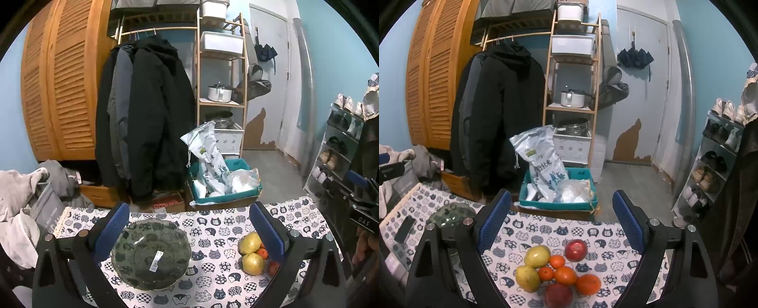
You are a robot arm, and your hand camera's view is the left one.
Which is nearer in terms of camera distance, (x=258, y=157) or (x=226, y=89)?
(x=226, y=89)

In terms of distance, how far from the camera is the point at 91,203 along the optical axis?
0.834 m

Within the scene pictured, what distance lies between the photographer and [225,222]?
48.0cm

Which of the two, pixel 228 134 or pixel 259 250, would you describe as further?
pixel 228 134

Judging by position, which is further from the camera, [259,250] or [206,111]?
[206,111]

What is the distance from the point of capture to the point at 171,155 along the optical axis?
710 mm

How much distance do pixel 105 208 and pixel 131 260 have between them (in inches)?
27.38

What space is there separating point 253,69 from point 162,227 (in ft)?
3.228

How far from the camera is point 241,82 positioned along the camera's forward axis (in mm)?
841

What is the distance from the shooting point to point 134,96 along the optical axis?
51.9 cm

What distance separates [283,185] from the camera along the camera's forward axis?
1.198m

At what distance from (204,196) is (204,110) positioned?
0.632 metres

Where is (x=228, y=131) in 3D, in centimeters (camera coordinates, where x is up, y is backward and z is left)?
(16.7, -81.2, -23.1)

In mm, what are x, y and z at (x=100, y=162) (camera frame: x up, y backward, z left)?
(-14, -631, 436)

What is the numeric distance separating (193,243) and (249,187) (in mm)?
423

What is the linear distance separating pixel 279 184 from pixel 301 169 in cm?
43.9

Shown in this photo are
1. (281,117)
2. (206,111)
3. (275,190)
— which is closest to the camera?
(206,111)

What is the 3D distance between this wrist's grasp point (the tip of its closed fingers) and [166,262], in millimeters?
358

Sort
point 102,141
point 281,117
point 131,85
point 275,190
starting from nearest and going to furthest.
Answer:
point 131,85
point 102,141
point 275,190
point 281,117

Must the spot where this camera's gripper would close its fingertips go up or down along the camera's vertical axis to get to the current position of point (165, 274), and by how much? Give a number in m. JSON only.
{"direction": "down", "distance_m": 0.295}

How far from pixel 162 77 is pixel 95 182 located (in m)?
0.792

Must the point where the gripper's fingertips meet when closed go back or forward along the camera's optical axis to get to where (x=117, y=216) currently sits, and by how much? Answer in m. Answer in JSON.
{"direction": "back", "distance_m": 0.047}

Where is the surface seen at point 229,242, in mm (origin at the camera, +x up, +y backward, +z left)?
(-271, -412, -136)

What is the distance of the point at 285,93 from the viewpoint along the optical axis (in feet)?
4.766

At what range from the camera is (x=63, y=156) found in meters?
0.676

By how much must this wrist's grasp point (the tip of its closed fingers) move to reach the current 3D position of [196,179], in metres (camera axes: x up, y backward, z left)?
(-0.068, -0.641, -0.045)

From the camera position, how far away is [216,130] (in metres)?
0.807
